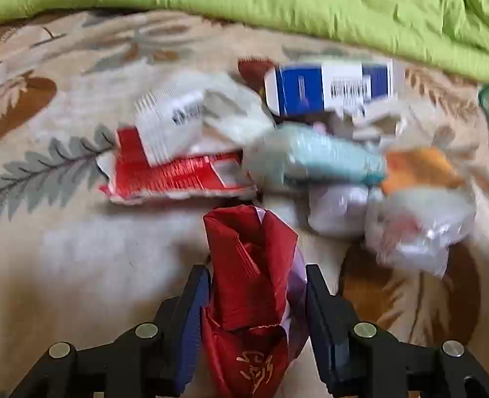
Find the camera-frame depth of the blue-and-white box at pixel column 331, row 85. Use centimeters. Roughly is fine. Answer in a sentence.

The blue-and-white box at pixel column 331, row 85 sits 20 centimeters from the camera.

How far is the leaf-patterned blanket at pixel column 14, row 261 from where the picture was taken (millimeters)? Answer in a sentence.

The estimated depth of the leaf-patterned blanket at pixel column 14, row 261 from the camera is 133 millimeters.

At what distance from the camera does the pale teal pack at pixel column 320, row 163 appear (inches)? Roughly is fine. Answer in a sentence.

In camera coordinates, the pale teal pack at pixel column 320, row 163 has a depth of 6 inches.

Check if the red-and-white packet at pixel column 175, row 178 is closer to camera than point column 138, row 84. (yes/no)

Yes.

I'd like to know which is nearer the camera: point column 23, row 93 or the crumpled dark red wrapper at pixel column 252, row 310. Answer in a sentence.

Point column 23, row 93 and the crumpled dark red wrapper at pixel column 252, row 310 differ in depth, and the closer of them is the crumpled dark red wrapper at pixel column 252, row 310.

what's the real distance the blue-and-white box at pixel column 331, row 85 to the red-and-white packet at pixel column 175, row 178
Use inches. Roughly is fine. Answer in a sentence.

Measured point to point, the blue-and-white box at pixel column 331, row 85 and the red-and-white packet at pixel column 175, row 178 are 5 inches apart.

